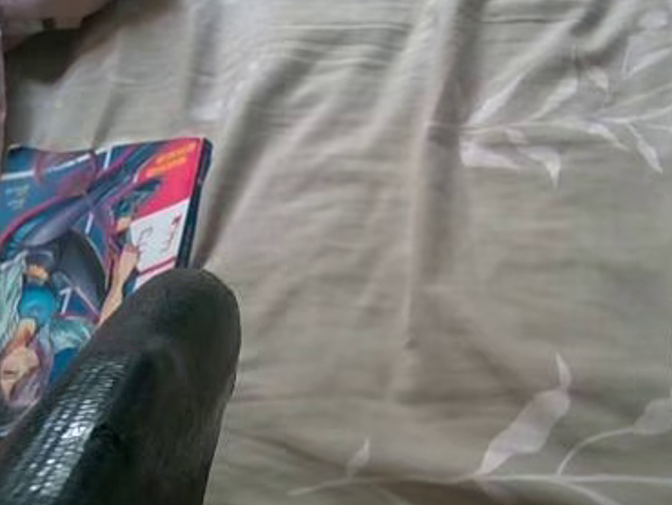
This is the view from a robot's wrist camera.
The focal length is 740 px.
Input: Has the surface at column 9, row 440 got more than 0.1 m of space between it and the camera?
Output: No.
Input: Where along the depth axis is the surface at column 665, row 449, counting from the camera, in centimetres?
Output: 32.4 cm.
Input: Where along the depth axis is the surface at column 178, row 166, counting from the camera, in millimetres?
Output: 500 mm.
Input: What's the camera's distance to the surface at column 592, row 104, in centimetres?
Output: 43.8 cm.
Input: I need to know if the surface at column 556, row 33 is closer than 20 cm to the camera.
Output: No.
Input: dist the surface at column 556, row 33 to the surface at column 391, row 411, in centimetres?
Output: 27.5 cm.
